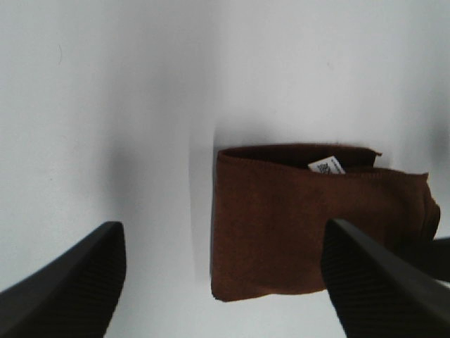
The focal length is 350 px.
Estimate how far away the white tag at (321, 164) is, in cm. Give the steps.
Actual size ≈ 2.6 cm
Opposite edges: (308, 164), (340, 164)
Size in the image = 340 − 308 = 32 px
Depth = focal length × actual size ÷ size in the image = 350 × 2.6 ÷ 32 = 28.4 cm
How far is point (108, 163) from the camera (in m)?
0.26
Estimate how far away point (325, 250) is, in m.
0.12
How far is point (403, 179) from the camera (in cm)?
28.5
